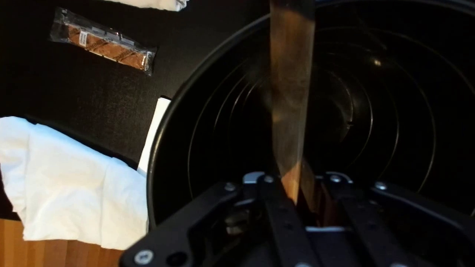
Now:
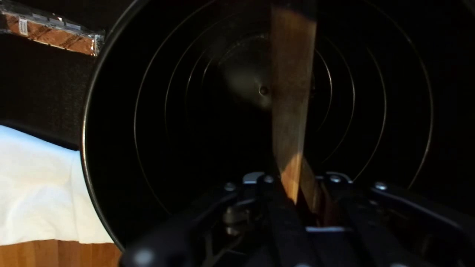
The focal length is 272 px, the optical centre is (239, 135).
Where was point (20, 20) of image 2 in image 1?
[82, 32]
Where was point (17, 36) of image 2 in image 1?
[76, 46]
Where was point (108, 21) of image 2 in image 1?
[160, 39]
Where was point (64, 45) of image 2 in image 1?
[117, 58]
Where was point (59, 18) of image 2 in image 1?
[116, 33]
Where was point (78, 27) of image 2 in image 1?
[132, 42]
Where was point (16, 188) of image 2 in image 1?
[50, 187]
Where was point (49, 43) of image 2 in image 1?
[103, 55]
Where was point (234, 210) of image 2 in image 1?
on the gripper
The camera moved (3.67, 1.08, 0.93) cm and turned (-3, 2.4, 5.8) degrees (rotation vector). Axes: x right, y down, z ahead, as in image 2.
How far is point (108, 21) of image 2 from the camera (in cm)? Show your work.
Match in image 1: (160, 39)
Lens distortion: small
With the camera's turn undone = (160, 39) rotated by (3, -2.4, -5.8) degrees = (135, 31)
Shift in x = 135 - 108 = 27 px
Pixels from centre = 135 - 239 = -104 px
Depth = (focal length × move right - pixels from centre × move ahead) / shift = (272 × 3.67 - (-104) × 0.93) / 27 = (998.24 - (-96.72)) / 27 = 1094.96 / 27 = 40.6 cm
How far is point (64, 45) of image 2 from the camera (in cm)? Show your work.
Match in image 1: (117, 58)
Lens distortion: small
With the camera's turn undone = (117, 58) rotated by (3, -2.4, -5.8) degrees = (93, 54)
Shift in x = 93 - 64 = 29 px
Pixels from centre = 93 - 239 = -146 px
Depth = (focal length × move right - pixels from centre × move ahead) / shift = (272 × 3.67 - (-146) × 0.93) / 29 = (998.24 - (-135.78)) / 29 = 1134.02 / 29 = 39.1 cm
